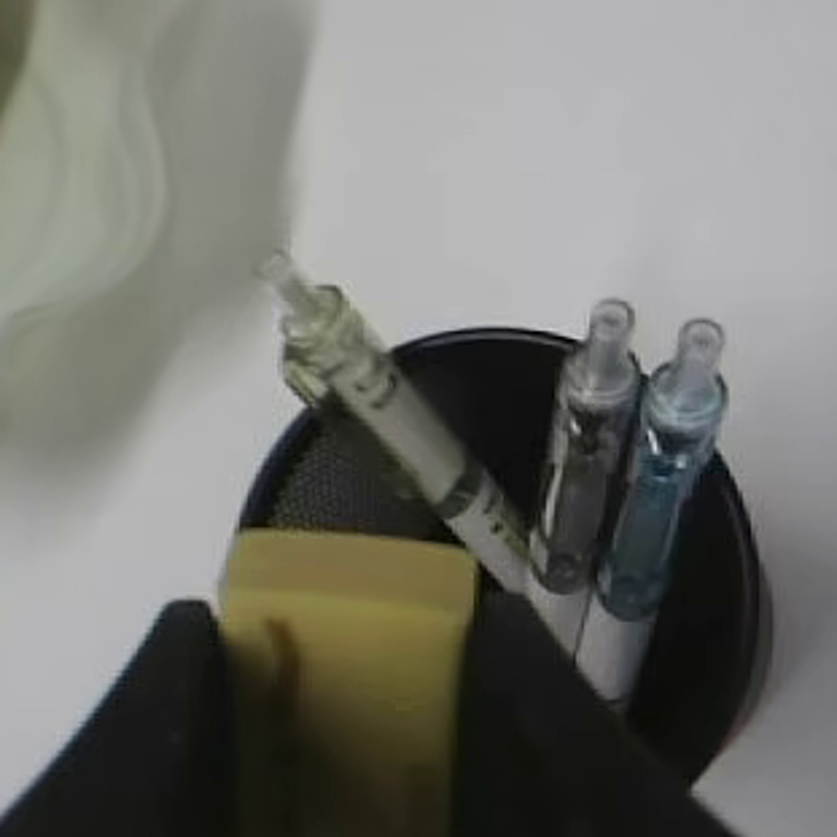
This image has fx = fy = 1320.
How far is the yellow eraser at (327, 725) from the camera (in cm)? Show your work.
True size ≈ 1.7 cm
Opposite edges: (238, 718), (453, 735)
Apparent size = √((453 - 238)² + (735 - 718)²) = 216 px
Distance from the camera = focal length · true size / apparent size = 1320 · 1.7 / 216 = 10.4 cm
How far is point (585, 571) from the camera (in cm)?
21.9
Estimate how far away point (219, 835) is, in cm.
10.5
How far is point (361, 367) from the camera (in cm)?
20.6
